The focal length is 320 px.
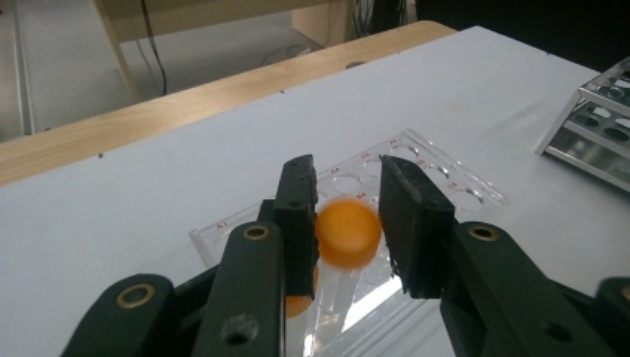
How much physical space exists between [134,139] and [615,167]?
18.23 inches

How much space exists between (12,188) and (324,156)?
266mm

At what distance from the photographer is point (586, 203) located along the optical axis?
27.6 centimetres

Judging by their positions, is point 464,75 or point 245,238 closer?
point 245,238

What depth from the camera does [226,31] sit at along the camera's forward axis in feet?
7.328

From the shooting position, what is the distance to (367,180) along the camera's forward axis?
0.189m

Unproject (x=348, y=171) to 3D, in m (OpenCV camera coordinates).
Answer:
(0.020, -0.004, 0.193)

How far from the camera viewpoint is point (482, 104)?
37.9 cm

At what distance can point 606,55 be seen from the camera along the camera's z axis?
879 millimetres

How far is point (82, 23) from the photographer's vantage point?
90.29 inches

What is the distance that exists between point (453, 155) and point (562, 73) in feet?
0.883

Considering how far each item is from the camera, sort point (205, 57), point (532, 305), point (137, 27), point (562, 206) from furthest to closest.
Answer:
point (205, 57) > point (137, 27) > point (562, 206) > point (532, 305)

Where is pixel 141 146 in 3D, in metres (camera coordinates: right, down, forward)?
(-0.167, -0.031, 0.310)

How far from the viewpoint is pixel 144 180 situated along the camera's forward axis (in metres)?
0.279

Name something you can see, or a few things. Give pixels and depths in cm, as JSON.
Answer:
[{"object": "round orange cap", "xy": [349, 232], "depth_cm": 8.9}]

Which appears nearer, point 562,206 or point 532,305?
point 532,305

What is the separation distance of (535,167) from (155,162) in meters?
0.357

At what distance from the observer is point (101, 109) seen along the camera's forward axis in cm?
154.8
